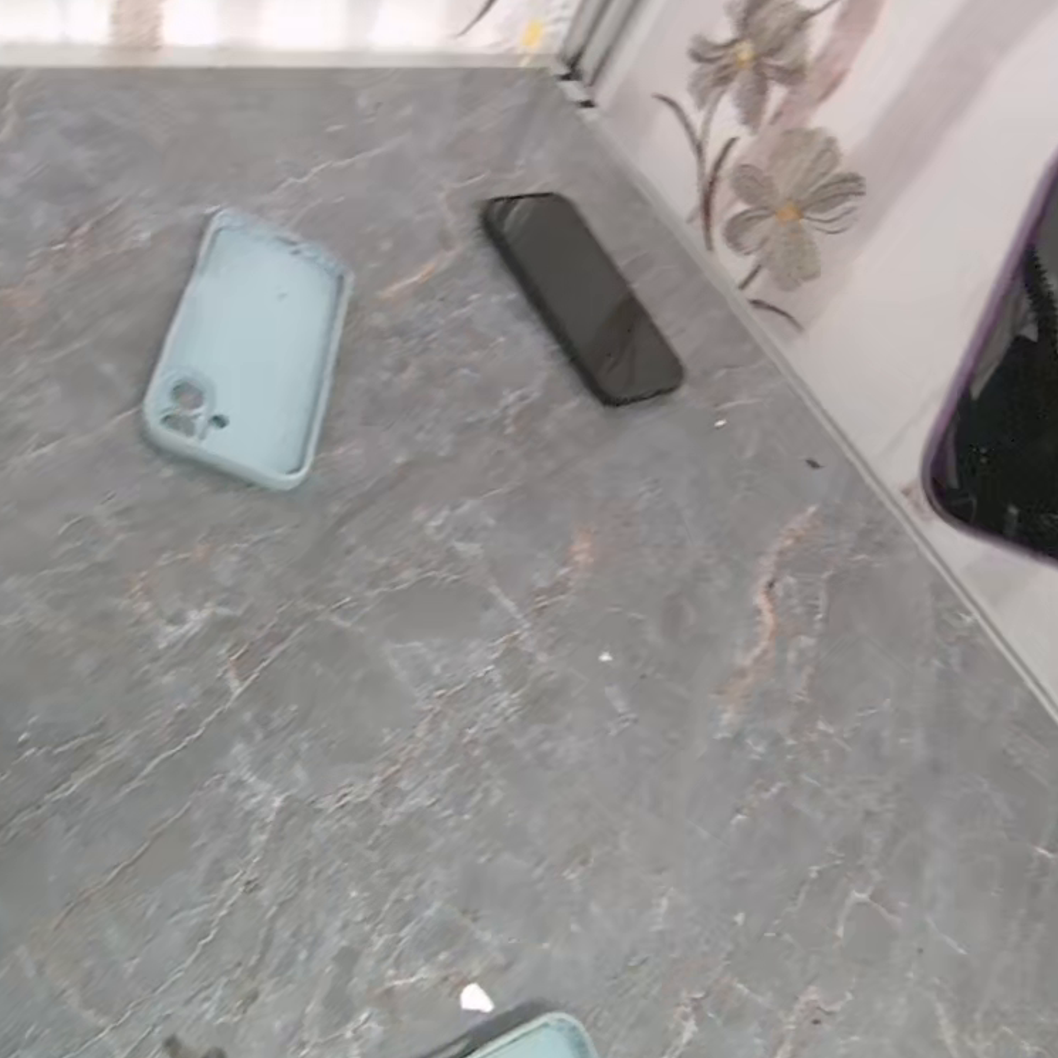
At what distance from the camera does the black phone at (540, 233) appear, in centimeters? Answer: About 59.4 cm
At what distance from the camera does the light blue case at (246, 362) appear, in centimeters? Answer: About 45.0 cm
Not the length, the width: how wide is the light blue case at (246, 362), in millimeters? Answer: About 78 mm
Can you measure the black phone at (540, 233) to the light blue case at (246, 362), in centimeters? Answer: About 23.5 cm
